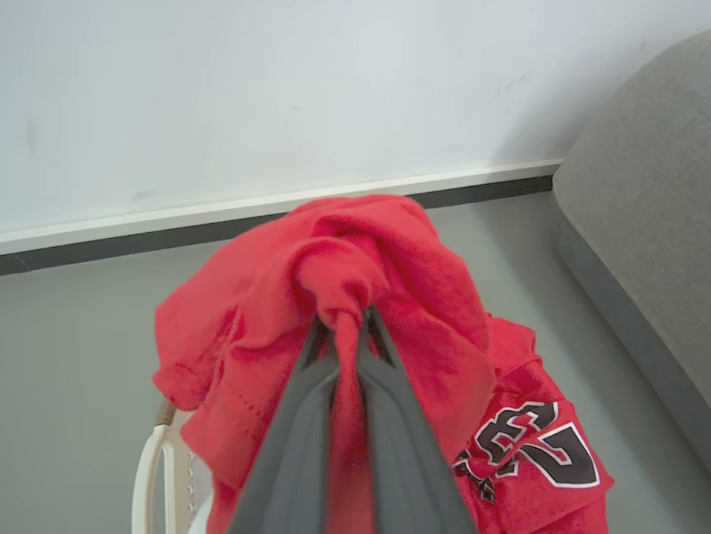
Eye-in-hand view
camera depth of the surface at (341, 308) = 8.4 cm
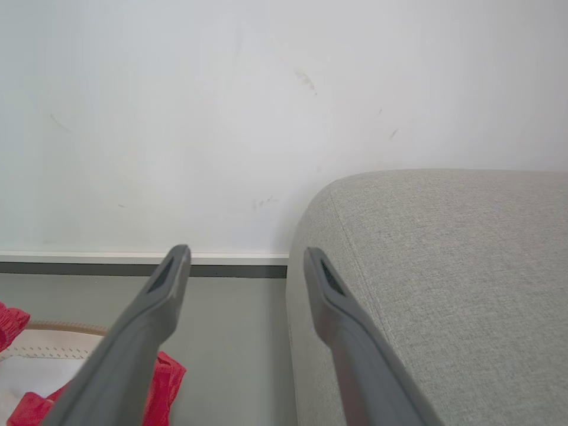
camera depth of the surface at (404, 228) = 29.1 cm
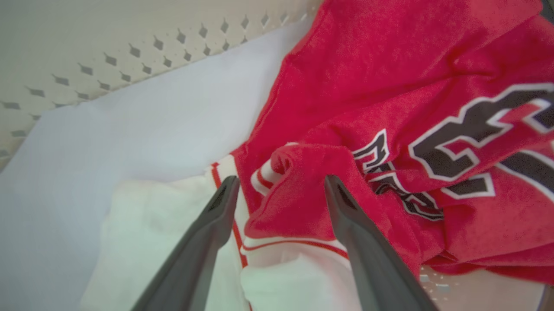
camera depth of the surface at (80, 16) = 9.3 cm
